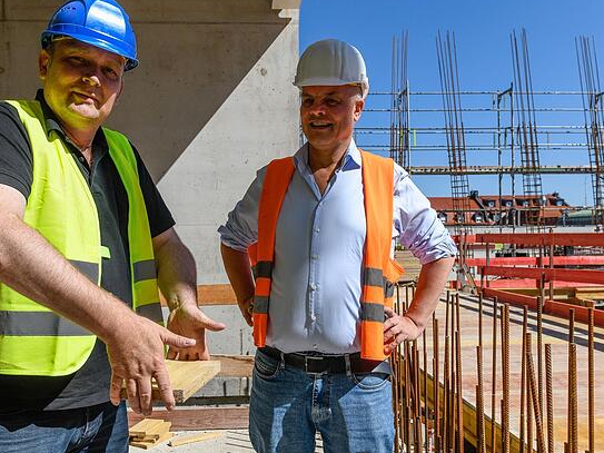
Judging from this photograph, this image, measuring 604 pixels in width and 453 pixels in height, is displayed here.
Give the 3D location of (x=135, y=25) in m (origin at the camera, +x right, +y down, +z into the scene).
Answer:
(-1.57, -1.89, 5.25)

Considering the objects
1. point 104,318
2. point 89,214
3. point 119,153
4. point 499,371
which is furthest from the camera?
point 499,371

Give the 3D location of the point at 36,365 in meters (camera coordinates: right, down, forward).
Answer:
(-0.72, 0.37, 1.49)

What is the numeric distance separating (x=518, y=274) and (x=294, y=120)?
6199mm

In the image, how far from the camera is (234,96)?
17.5 ft

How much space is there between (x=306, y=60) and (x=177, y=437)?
3.49 m

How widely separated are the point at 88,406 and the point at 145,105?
4.04 metres

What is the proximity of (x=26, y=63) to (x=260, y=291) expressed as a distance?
4148 mm

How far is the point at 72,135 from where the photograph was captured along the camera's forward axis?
168 cm

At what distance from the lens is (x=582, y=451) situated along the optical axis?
312cm

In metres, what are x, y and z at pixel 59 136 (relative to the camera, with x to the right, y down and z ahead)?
(-0.70, -0.26, 1.60)

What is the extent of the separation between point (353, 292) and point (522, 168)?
77.6ft

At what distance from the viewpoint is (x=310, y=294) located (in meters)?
2.16

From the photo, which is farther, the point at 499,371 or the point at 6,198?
the point at 499,371

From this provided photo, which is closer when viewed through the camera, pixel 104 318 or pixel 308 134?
pixel 104 318

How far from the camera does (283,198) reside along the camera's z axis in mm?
2277

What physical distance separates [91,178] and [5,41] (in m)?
4.31

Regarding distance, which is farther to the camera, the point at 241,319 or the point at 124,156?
the point at 241,319

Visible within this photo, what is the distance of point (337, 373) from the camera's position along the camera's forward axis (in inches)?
84.8

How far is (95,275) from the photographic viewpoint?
1.58m

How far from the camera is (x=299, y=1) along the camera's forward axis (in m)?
5.14

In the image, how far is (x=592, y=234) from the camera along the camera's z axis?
7.78m

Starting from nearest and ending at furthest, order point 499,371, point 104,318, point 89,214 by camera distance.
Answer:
point 104,318 → point 89,214 → point 499,371
